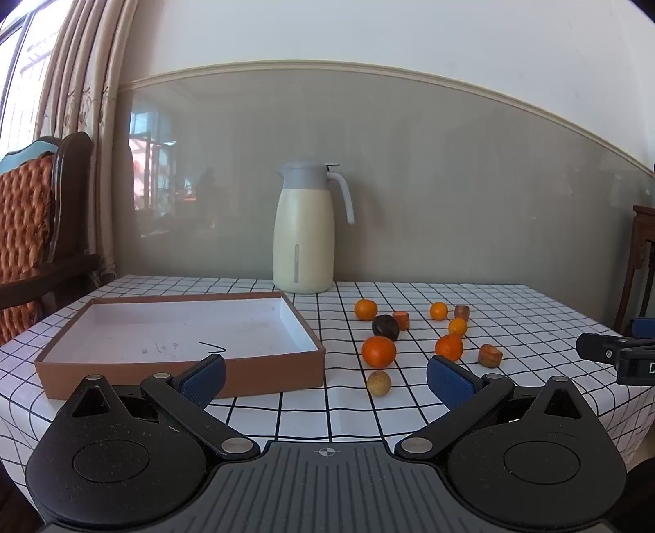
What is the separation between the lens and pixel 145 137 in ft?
2.16

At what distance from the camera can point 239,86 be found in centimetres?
64.6

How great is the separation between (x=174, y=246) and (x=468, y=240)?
2.607 ft

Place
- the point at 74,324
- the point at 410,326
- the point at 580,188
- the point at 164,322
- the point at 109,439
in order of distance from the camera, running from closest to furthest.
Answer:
1. the point at 109,439
2. the point at 74,324
3. the point at 164,322
4. the point at 410,326
5. the point at 580,188

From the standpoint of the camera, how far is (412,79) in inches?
25.93

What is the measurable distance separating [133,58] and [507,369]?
3.859ft

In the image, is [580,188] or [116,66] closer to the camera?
[116,66]

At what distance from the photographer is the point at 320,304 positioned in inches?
23.06

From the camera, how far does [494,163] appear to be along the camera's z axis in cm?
72.2

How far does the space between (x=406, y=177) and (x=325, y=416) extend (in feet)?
2.07

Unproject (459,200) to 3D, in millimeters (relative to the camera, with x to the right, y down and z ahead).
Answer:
(354, -218, 746)

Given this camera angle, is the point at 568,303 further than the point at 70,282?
Yes

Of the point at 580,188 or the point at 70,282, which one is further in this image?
the point at 580,188

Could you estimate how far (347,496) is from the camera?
0.150ft

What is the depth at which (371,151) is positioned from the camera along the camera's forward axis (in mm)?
708

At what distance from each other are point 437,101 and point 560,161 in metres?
0.47

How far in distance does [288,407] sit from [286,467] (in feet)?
0.82

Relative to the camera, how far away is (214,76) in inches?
24.90

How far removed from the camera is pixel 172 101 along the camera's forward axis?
2.101ft

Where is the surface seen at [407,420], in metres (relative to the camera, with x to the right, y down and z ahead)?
(0.078, 0.135, 0.270)

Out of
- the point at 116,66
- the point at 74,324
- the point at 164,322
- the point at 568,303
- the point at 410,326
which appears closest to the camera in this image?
the point at 74,324

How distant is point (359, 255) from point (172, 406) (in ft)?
2.35

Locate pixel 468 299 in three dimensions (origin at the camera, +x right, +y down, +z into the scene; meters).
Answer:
(0.319, 0.039, 0.642)
